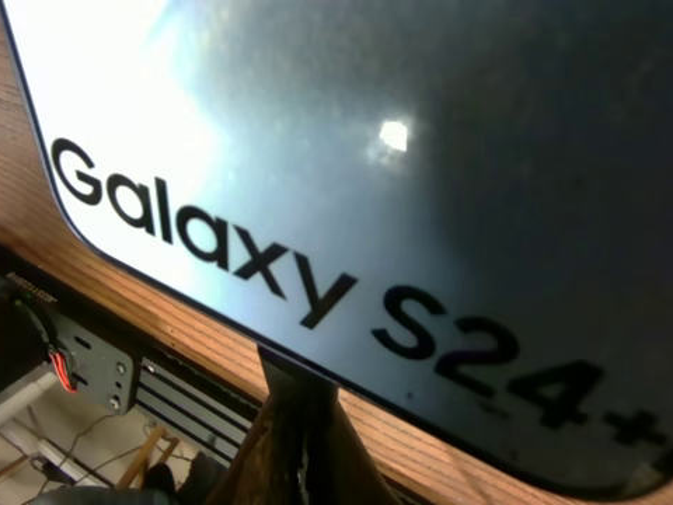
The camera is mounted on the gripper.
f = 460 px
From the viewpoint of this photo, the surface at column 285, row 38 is 0.04 m away.
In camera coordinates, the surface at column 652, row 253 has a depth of 0.03 m.
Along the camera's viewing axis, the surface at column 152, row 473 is 1.36 m out.
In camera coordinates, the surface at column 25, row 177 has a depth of 0.32 m.
